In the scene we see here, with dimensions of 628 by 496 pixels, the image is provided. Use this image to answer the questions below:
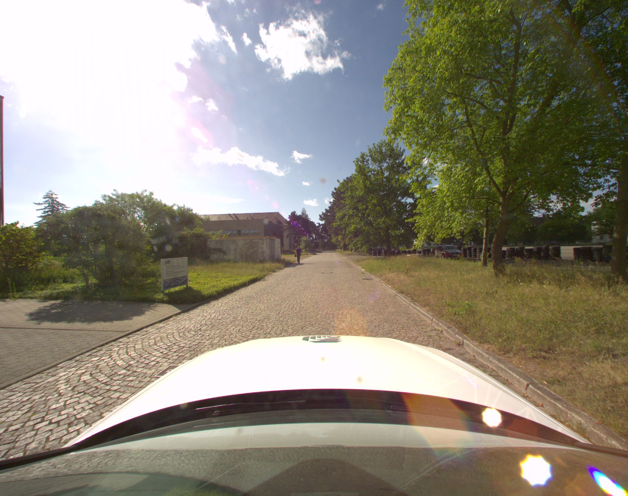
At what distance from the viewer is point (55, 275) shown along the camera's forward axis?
9.62 metres

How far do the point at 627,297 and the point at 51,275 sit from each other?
17.4 metres

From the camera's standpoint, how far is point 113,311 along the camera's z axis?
5838mm

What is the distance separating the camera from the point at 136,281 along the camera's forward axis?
8538 mm

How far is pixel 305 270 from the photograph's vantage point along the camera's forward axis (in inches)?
639

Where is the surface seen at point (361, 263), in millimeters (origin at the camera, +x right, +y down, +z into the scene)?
(3363, 1342, 18532)

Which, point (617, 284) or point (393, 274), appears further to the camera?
point (393, 274)

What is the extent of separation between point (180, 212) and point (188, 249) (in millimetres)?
6094

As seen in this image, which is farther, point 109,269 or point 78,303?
point 109,269

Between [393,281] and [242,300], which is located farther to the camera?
[393,281]

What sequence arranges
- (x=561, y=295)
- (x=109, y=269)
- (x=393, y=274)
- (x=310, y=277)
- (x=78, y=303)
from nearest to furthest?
1. (x=561, y=295)
2. (x=78, y=303)
3. (x=109, y=269)
4. (x=393, y=274)
5. (x=310, y=277)

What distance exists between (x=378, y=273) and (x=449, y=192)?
6.32 m

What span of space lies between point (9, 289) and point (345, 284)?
12.0m

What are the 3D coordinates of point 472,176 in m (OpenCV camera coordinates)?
(3.91, -1.76, 5.98)

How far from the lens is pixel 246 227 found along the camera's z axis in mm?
67374

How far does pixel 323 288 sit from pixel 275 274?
6.16 m

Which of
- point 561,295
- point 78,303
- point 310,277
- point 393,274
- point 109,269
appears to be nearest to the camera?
point 561,295

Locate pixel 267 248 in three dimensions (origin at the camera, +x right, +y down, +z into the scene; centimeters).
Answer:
(-471, 20, 2189)

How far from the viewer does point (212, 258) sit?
22.3 metres

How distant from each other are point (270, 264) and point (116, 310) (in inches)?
496

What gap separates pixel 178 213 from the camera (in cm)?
2537

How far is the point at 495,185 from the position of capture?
30.4 feet

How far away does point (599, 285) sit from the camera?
201 inches
